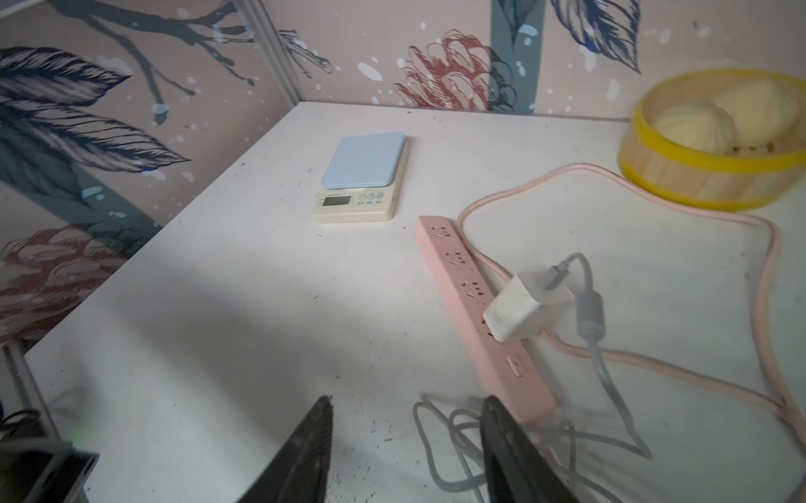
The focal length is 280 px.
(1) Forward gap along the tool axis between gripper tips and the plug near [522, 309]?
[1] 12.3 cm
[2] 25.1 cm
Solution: 1
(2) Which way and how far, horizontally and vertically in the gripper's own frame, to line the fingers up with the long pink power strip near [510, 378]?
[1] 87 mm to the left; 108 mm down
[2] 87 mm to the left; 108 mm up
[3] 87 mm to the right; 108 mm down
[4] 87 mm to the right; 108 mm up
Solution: 3
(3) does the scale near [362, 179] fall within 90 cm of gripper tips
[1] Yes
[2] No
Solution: 1
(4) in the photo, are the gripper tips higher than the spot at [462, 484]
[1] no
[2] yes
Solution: 2
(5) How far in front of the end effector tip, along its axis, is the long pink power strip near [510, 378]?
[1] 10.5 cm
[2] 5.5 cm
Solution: 1
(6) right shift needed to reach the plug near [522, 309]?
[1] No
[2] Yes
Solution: 2
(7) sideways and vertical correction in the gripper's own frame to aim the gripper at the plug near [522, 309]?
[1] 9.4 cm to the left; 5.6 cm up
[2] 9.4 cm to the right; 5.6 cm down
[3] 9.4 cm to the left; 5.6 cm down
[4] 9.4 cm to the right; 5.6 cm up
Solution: 2
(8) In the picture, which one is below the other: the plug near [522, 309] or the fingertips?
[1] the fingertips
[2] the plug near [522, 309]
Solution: 1
